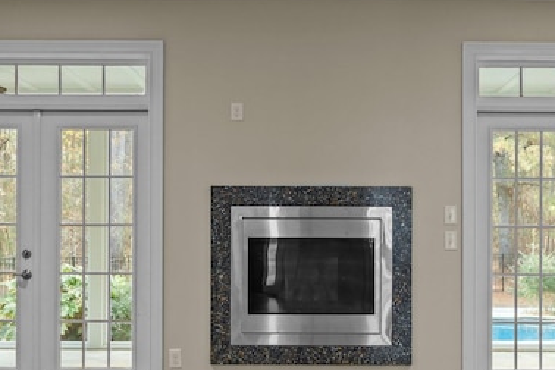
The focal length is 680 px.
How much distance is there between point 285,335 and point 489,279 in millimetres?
1367

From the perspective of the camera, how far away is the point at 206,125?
14.4ft

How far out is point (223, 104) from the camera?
14.4 ft

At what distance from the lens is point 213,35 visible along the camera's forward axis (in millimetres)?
4426

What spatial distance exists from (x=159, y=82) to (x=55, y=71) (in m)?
0.70

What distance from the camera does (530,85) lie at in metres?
4.36

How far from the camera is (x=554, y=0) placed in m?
4.31

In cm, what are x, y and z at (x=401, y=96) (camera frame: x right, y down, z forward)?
(79, -57, 434)

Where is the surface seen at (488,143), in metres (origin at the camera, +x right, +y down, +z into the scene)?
(1.36, -0.27, 4.35)

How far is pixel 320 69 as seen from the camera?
4.38 meters

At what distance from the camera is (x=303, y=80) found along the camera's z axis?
4383mm

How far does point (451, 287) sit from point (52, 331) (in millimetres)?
2583

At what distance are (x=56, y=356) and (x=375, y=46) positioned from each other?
2857 millimetres

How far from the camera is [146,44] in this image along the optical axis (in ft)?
14.5

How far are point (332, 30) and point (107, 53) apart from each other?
1.44 metres

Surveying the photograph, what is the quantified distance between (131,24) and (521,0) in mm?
2493

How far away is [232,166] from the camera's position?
14.3 ft

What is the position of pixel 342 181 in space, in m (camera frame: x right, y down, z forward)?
(0.42, -0.02, 4.33)
